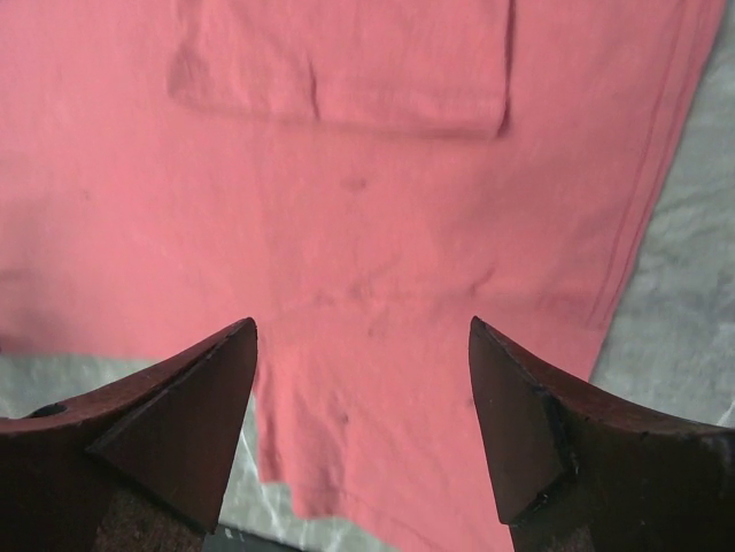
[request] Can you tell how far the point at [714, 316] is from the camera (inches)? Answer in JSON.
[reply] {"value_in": 7.1}
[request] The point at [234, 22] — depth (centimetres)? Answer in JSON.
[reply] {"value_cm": 24.7}
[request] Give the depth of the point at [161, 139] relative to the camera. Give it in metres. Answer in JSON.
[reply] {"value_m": 0.290}
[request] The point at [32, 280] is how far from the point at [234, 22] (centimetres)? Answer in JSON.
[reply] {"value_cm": 30.9}
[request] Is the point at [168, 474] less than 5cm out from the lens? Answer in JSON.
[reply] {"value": false}
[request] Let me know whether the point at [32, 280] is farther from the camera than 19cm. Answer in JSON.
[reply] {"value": true}
